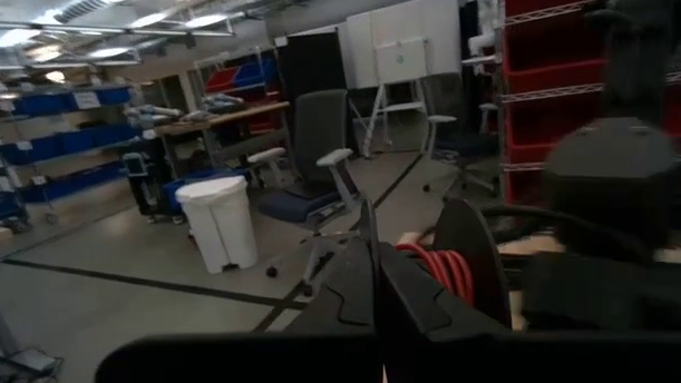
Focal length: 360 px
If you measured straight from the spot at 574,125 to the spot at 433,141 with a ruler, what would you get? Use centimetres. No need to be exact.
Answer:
Just about 144 centimetres.
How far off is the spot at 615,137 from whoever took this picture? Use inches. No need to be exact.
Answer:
The depth is 8 inches.
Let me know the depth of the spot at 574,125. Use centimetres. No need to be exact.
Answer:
160 centimetres.
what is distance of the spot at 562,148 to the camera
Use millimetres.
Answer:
Somewhere near 218 millimetres.
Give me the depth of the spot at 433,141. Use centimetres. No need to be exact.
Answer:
Roughly 301 centimetres.
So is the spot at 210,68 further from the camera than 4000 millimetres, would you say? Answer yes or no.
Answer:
Yes.
